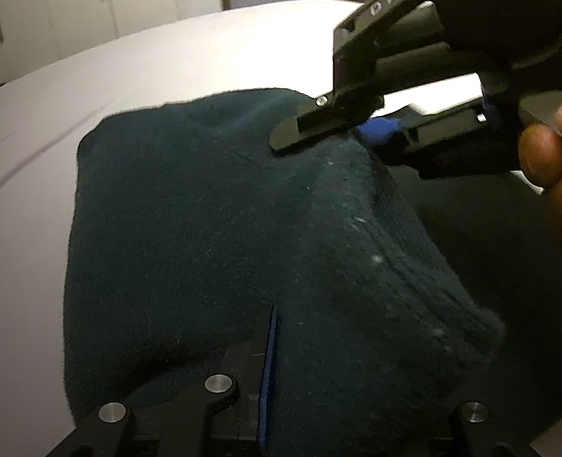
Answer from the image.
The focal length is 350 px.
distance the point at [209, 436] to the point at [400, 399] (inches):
1.6
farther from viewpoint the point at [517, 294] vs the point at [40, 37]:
point at [40, 37]
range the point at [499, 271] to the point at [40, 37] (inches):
99.3
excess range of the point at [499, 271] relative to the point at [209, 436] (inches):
3.8
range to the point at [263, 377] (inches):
3.2
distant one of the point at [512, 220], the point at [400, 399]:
point at [512, 220]
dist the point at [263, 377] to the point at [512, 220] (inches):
7.3
